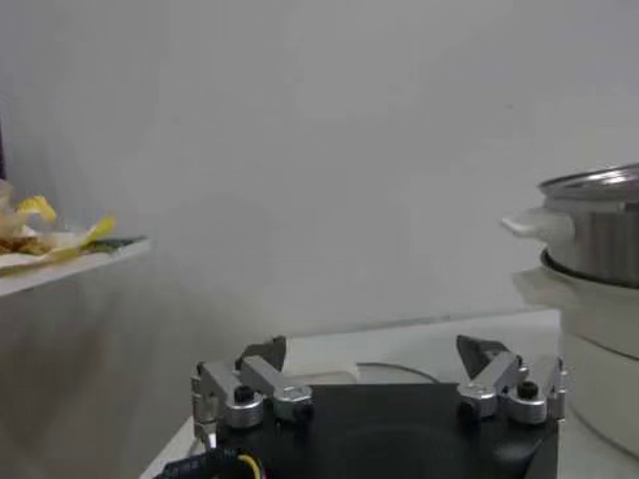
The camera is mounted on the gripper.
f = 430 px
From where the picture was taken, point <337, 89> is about 676 mm away.
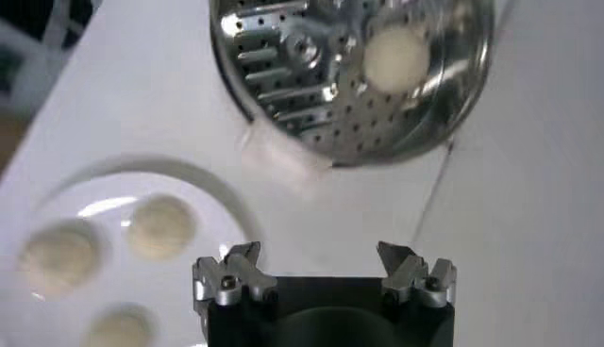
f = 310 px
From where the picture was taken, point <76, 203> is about 398 mm away.
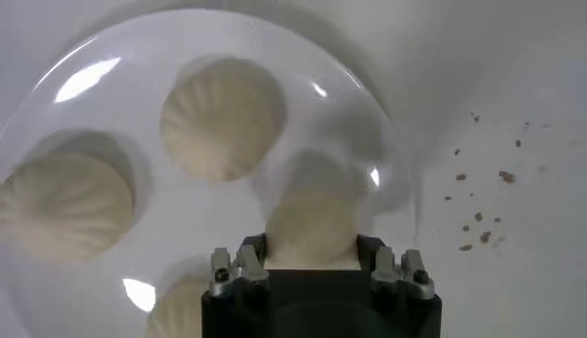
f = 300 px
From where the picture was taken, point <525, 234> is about 285 mm away.
